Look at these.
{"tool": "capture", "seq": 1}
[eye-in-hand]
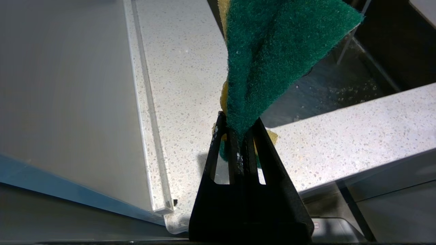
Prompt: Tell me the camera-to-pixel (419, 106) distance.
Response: About 14.5 in

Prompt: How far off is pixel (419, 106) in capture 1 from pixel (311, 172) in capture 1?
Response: About 9.2 in

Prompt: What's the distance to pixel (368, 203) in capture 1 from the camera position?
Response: About 35.9 in

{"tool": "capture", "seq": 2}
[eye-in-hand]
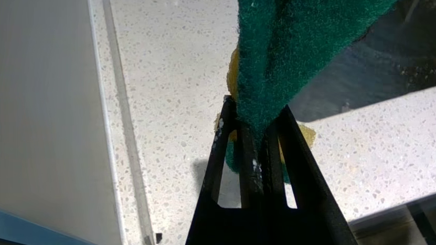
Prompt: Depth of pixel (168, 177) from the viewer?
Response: About 13.2 in

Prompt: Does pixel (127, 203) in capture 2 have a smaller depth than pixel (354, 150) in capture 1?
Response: Yes

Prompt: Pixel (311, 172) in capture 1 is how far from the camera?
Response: About 12.4 in

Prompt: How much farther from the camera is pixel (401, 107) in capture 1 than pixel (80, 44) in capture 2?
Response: 2.9 in

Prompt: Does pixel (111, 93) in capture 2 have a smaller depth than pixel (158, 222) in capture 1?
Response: No

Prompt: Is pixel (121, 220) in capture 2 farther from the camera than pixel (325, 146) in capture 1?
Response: No

